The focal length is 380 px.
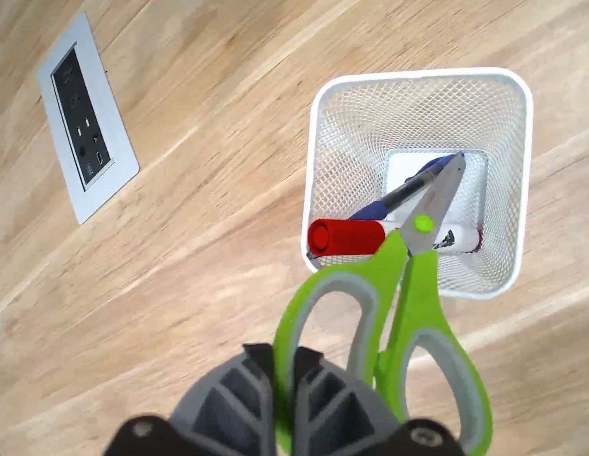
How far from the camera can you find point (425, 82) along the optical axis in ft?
0.555

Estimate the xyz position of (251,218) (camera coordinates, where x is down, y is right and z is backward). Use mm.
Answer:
(-9, -36, -329)

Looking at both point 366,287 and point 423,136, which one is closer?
point 366,287

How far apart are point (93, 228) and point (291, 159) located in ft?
0.852

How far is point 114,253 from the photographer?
0.405 metres

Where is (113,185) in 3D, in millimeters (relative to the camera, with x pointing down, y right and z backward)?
(-49, -199, -407)

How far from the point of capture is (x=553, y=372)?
0.229 m

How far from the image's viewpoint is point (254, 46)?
331 mm

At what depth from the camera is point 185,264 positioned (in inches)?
14.19

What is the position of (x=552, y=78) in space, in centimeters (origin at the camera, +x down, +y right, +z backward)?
(-9.9, 16.9, -23.3)

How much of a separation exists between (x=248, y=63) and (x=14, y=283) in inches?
18.49

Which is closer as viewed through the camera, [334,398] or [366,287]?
[334,398]

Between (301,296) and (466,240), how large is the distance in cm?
15.2

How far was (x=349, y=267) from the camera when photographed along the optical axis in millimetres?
145

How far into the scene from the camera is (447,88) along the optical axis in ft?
0.561

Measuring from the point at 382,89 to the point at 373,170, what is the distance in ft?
0.243

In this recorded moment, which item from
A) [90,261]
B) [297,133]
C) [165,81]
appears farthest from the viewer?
[90,261]

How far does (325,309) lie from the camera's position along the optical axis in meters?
0.298

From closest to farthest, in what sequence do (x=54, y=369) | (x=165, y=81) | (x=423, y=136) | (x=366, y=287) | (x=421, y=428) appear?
(x=421, y=428)
(x=366, y=287)
(x=423, y=136)
(x=165, y=81)
(x=54, y=369)

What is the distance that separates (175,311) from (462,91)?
0.311 m

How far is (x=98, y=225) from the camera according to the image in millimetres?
418

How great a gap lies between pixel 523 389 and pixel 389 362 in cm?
18.0

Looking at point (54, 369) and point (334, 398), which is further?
point (54, 369)
